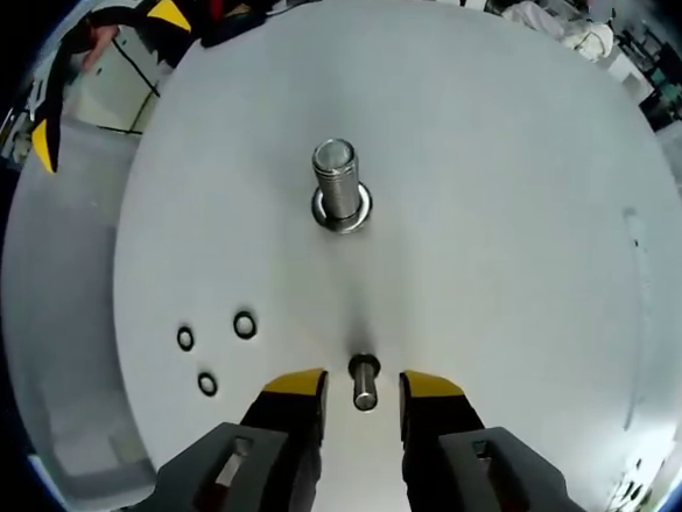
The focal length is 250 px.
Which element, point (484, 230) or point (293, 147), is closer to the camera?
point (484, 230)

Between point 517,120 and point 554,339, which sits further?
point 517,120

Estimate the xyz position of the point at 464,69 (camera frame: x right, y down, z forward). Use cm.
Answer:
(12.9, -20.4, 18.4)

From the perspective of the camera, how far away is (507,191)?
152 millimetres

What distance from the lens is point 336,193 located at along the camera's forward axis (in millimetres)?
112

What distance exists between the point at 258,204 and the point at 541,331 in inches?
8.85

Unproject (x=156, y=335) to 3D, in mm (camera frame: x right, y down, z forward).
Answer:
(-152, 63, 154)

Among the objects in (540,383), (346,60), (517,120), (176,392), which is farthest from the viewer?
(346,60)

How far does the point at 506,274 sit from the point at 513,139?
125 mm

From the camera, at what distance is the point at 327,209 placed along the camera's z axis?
137 mm

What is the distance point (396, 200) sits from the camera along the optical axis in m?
0.157

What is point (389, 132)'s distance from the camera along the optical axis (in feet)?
0.555

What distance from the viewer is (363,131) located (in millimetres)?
171

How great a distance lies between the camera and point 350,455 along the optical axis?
0.409 feet

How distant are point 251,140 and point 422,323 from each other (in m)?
0.189

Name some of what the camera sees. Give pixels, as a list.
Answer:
- small bolt (364, 383)

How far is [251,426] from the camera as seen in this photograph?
0.204 feet

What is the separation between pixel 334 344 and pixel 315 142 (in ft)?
0.468
